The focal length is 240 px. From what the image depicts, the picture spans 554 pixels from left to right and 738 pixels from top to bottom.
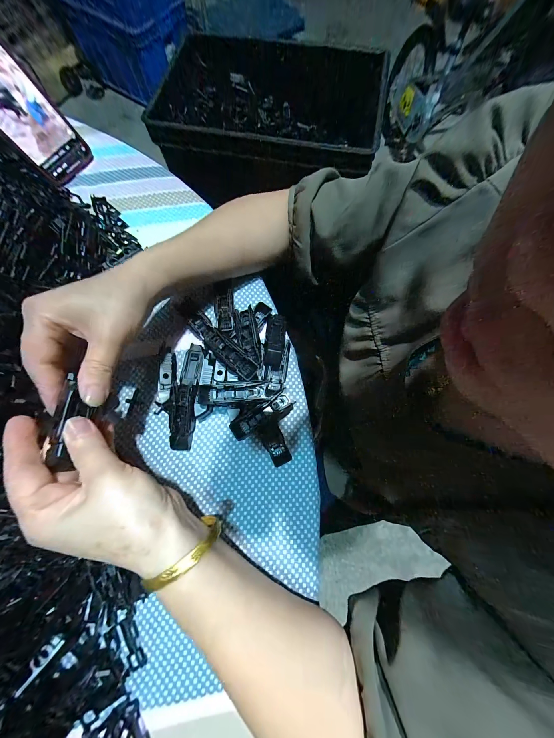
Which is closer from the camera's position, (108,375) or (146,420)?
(108,375)

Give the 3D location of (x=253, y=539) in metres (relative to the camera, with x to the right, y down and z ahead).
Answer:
(-0.022, 0.161, 0.227)

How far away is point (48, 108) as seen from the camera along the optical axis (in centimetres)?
30.1

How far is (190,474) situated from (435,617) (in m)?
0.215

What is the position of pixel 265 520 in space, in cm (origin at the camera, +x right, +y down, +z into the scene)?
(-1.1, 14.6, 23.1)

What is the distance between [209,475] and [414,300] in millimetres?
258

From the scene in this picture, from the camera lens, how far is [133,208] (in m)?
0.324

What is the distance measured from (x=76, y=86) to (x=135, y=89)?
510 millimetres

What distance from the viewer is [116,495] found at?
141mm

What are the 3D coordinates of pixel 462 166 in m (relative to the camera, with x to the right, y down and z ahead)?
(0.126, -0.137, 0.162)

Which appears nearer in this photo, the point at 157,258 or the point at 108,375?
the point at 108,375

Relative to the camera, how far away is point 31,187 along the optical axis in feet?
0.905

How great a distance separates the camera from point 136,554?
0.451 ft

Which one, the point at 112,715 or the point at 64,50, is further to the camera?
the point at 64,50

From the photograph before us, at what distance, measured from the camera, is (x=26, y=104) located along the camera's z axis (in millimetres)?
289

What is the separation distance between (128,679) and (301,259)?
0.429 meters

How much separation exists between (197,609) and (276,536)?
0.093 m

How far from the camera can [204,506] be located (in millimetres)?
233

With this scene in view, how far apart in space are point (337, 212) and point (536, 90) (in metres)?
0.136

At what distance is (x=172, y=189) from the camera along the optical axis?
0.332 m

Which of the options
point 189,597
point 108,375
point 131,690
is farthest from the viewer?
point 131,690

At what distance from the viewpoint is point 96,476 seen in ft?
0.474

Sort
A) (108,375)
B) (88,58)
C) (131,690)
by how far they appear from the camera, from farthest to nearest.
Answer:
1. (88,58)
2. (131,690)
3. (108,375)
